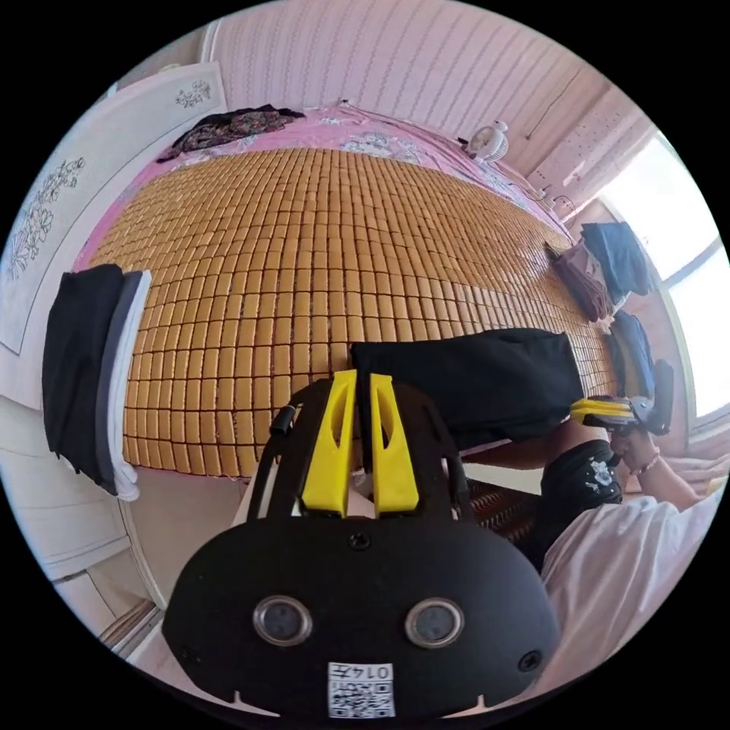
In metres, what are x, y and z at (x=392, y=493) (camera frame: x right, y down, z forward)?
(0.008, 0.039, 0.062)

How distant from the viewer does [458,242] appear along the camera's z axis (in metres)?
0.403

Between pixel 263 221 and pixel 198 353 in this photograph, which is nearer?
pixel 198 353

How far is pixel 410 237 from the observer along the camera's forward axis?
362 millimetres

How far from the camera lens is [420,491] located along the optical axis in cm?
6.2

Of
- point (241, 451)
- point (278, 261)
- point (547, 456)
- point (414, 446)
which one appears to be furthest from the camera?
point (547, 456)

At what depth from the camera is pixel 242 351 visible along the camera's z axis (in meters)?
0.240

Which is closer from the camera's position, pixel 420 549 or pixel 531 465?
pixel 420 549

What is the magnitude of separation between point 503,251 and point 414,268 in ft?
1.077

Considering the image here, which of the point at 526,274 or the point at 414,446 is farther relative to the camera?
the point at 526,274

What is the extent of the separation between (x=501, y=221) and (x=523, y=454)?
72.1 cm

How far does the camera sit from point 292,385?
0.798 feet

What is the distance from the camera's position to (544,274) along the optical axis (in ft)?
1.560

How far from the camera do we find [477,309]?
1.150 feet

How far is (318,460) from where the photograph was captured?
0.238 ft

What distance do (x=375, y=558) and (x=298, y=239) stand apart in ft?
1.302

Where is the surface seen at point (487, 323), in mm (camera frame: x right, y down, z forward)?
(215, -88, 345)

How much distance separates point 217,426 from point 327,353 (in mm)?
163

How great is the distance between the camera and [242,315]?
9.87 inches

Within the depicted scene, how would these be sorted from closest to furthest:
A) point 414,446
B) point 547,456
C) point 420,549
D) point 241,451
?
1. point 420,549
2. point 414,446
3. point 241,451
4. point 547,456

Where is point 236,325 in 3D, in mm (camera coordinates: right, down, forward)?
(-172, -61, 245)

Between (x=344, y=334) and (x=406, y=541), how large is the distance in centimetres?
25.0

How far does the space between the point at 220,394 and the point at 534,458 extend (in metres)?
0.735
